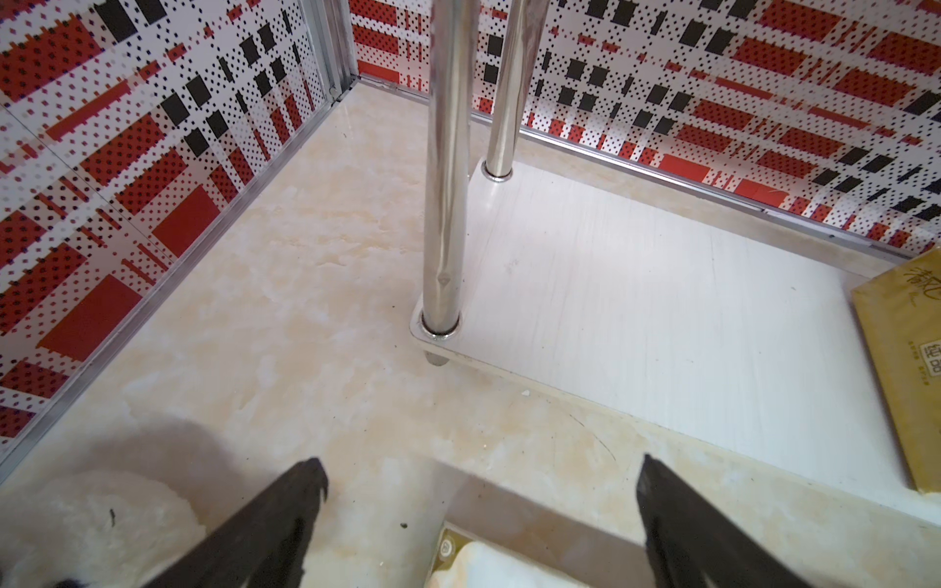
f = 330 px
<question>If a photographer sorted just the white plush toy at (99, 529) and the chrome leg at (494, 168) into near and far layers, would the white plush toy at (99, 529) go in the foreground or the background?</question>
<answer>The foreground.</answer>
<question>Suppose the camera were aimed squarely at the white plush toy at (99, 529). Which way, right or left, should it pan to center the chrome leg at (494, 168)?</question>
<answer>Right.</answer>
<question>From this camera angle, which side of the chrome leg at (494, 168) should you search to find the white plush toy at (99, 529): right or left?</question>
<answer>Left.</answer>
